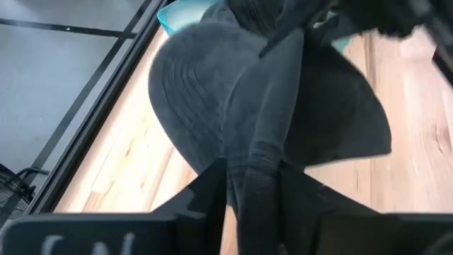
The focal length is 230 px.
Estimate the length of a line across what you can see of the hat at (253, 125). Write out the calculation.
True size ≈ 12.6 cm
Endpoints: (190, 165), (351, 64)
Size in pixels = √((351 − 190)² + (165 − 64)²) = 190 px
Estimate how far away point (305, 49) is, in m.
0.146
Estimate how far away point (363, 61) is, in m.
0.360
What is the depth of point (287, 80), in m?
0.119
